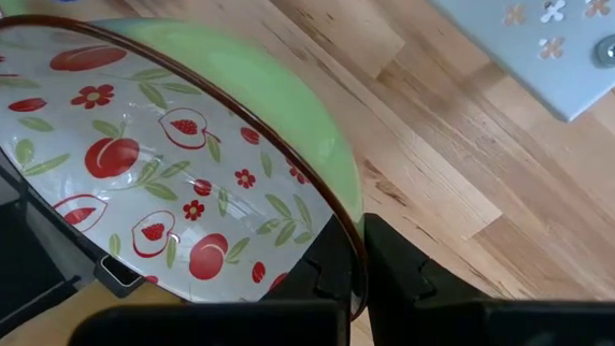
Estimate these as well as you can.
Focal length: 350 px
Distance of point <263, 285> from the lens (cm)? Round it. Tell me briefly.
The z-distance from the camera to point <263, 285> is 14 cm.
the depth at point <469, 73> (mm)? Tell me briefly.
Point <469, 73> is at a depth of 240 mm.
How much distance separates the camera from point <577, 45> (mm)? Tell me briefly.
Seen from the camera, point <577, 45> lies at a depth of 105 mm.
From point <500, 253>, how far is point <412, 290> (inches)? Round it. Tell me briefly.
Measured point to point, point <500, 253> and point <412, 290> are 10 in apart.
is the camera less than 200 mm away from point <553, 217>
nope
